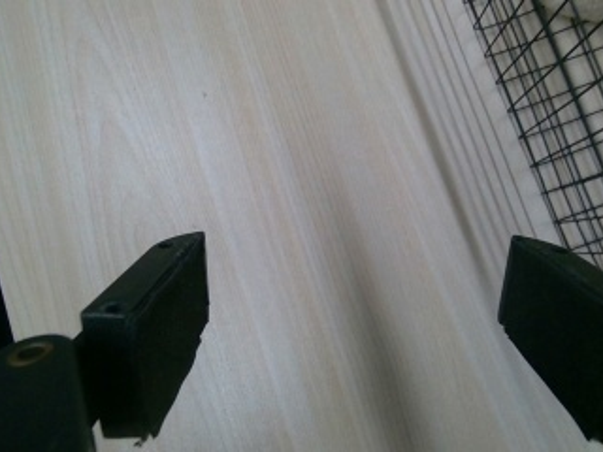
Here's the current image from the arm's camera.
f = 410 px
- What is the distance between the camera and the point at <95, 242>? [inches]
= 7.5
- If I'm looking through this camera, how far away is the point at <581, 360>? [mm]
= 71
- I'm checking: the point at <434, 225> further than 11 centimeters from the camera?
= yes
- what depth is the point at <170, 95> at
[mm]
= 194
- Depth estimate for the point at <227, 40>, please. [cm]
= 19.4
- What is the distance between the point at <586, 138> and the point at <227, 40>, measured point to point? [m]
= 0.166
